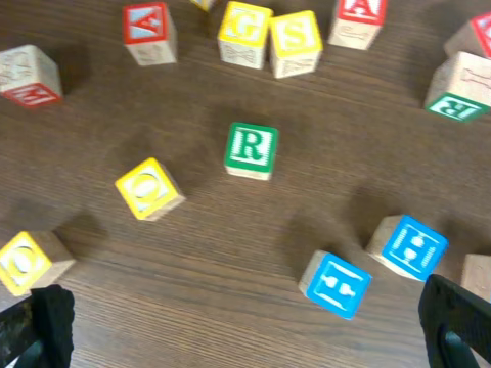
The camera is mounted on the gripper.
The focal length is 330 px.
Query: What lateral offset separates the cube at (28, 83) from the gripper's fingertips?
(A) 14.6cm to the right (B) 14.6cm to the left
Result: B
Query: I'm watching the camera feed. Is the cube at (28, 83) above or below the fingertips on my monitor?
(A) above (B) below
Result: A
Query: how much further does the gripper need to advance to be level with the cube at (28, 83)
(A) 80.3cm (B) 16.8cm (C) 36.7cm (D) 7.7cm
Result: B
